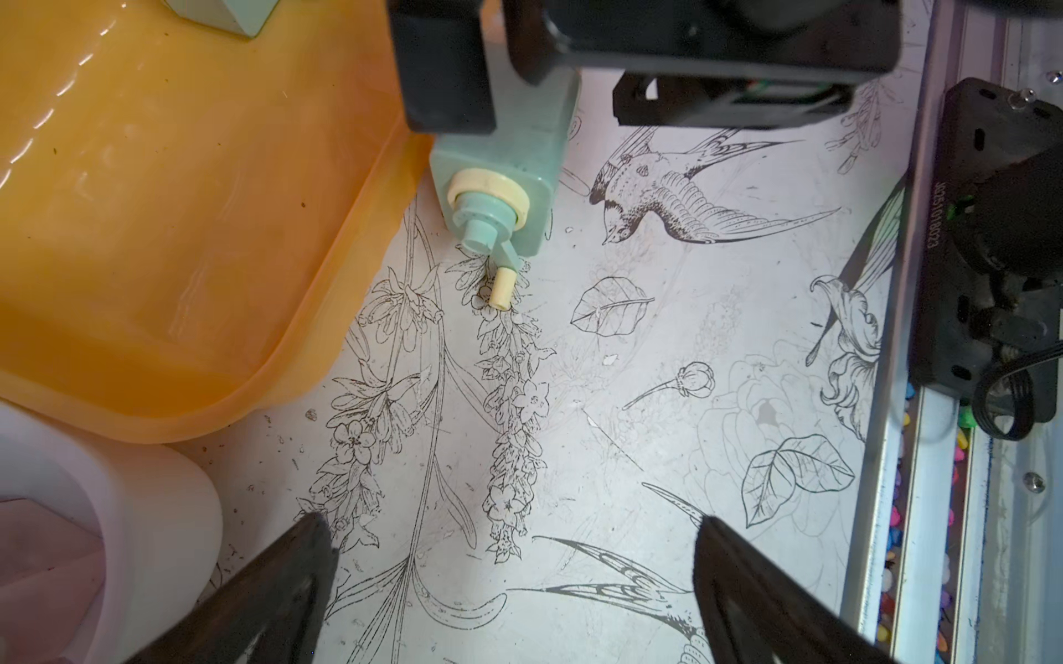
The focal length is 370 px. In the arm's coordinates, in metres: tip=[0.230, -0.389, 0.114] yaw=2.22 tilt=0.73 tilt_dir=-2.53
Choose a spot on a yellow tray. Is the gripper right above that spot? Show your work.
Yellow tray: at (212, 164)
Where the gripper would land: (507, 482)
Offset right in the picture ~ -0.169 m
Offset up in the picture ~ 0.163 m
Picture right, in the arm's axes = (cos(yaw), sin(yaw)) = (cos(2.22), sin(2.22)) = (-0.605, 0.797)
Picture up, in the arm's axes = (-sin(yaw), cos(yaw)) = (-0.797, -0.605)
Move = offset right * picture right + offset up * picture up = -0.169 * (-0.605, 0.797) + 0.163 * (-0.797, -0.605) = (-0.028, -0.233) m
New position = tip + move = (0.230, -0.389) + (-0.028, -0.233) = (0.202, -0.622) m
Length of the move = sqrt((-0.028)**2 + (-0.233)**2) = 0.235 m
Lined up (within 0.02 m)? 0.235 >= 0.02, so no
